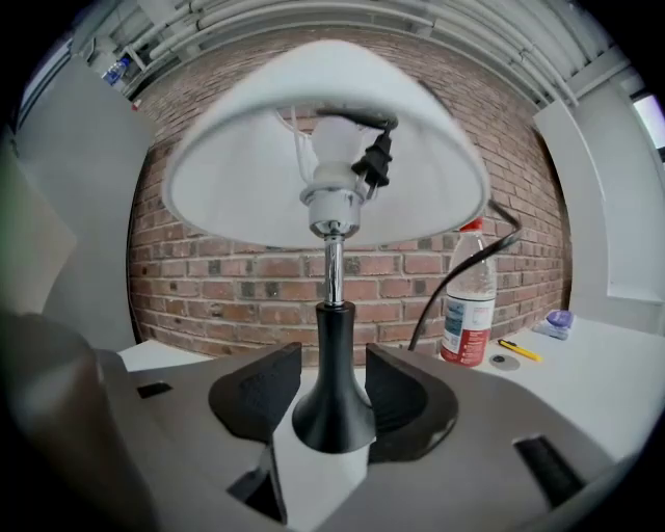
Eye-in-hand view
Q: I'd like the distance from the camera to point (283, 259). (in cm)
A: Approximately 36.1 centimetres.
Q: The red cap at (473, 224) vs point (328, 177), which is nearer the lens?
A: Point (328, 177).
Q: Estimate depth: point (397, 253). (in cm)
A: Approximately 36.3 centimetres.
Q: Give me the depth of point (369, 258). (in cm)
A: Approximately 36.2 centimetres.
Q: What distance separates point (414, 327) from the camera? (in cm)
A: Approximately 36.5 centimetres.
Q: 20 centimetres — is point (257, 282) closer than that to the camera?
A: No.
